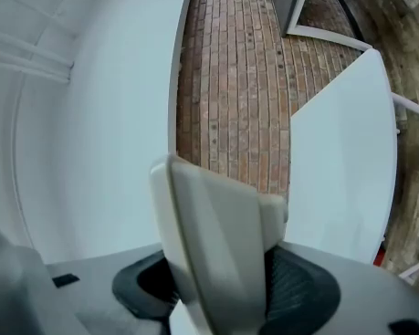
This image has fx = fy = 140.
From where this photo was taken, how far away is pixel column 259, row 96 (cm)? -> 70.8 cm
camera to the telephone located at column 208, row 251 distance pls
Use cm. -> 5.8 cm
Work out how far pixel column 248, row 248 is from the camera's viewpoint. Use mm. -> 63 mm
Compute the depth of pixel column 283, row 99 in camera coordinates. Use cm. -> 67.2 cm
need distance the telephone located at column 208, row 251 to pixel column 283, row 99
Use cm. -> 85.8 cm
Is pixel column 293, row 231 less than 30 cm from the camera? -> no
